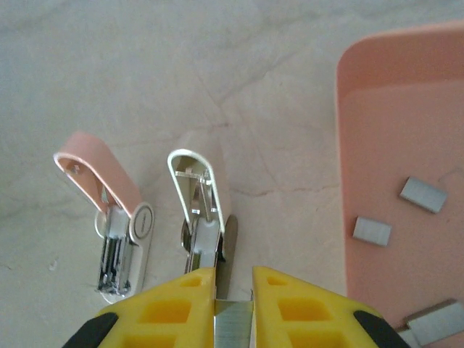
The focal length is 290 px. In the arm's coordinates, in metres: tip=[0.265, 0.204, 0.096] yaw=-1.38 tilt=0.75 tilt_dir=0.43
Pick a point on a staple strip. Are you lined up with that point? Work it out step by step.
Staple strip: pixel (233, 323)
Spot straight below the gripper: (263, 267)
Offset right in the picture ≈ -0.002 m
Offset up in the picture ≈ -0.014 m
Picture right, in the arm's axes = (cos(yaw), sin(yaw)) = (cos(-1.38), sin(-1.38)) = (0.190, -0.982)
Picture up, in the arm's axes = (-sin(yaw), cos(yaw)) = (0.982, 0.190)
Move = offset right · picture right + offset up · picture up = -0.002 · (0.190, -0.982) + (-0.014) · (0.982, 0.190) = (-0.014, -0.001) m
Goal = tip + move = (0.265, 0.204) + (-0.014, -0.001) = (0.251, 0.203) m
Distance to move = √((-0.014)² + (-0.001)²) = 0.014 m
Lined up (within 0.02 m)? 0.014 < 0.02, so yes
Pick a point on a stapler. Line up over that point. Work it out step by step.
Stapler: pixel (109, 221)
Spot straight below the gripper: (263, 267)
Offset right in the picture ≈ -0.092 m
Offset up in the picture ≈ 0.028 m
Picture right, in the arm's axes = (cos(yaw), sin(yaw)) = (cos(-1.38), sin(-1.38)) = (0.190, -0.982)
Picture up, in the arm's axes = (-sin(yaw), cos(yaw)) = (0.982, 0.190)
Move = offset right · picture right + offset up · picture up = -0.092 · (0.190, -0.982) + 0.028 · (0.982, 0.190) = (0.010, 0.096) m
Goal = tip + move = (0.265, 0.204) + (0.010, 0.096) = (0.275, 0.300) m
Distance to move = √(0.010² + 0.096²) = 0.097 m
Lined up before moving (within 0.02 m)? 0.097 ≥ 0.02, so no
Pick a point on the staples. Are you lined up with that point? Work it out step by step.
Staples: pixel (422, 194)
Spot straight below the gripper: (263, 267)
Offset right in the picture ≈ 0.090 m
Offset up in the picture ≈ 0.039 m
Picture right, in the arm's axes = (cos(yaw), sin(yaw)) = (cos(-1.38), sin(-1.38)) = (0.190, -0.982)
Picture up, in the arm's axes = (-sin(yaw), cos(yaw)) = (0.982, 0.190)
Move = offset right · picture right + offset up · picture up = 0.090 · (0.190, -0.982) + 0.039 · (0.982, 0.190) = (0.055, -0.081) m
Goal = tip + move = (0.265, 0.204) + (0.055, -0.081) = (0.320, 0.123) m
Distance to move = √(0.055² + (-0.081)²) = 0.098 m
Lined up (within 0.02 m)? 0.098 ≥ 0.02, so no
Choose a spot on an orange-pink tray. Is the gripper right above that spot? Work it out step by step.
Orange-pink tray: pixel (391, 138)
Spot straight below the gripper: (263, 267)
Offset right in the picture ≈ 0.080 m
Offset up in the picture ≈ 0.073 m
Picture right, in the arm's axes = (cos(yaw), sin(yaw)) = (cos(-1.38), sin(-1.38)) = (0.190, -0.982)
Picture up, in the arm's axes = (-sin(yaw), cos(yaw)) = (0.982, 0.190)
Move = offset right · picture right + offset up · picture up = 0.080 · (0.190, -0.982) + 0.073 · (0.982, 0.190) = (0.087, -0.065) m
Goal = tip + move = (0.265, 0.204) + (0.087, -0.065) = (0.352, 0.139) m
Distance to move = √(0.087² + (-0.065)²) = 0.109 m
Lined up (within 0.02 m)? 0.109 ≥ 0.02, so no
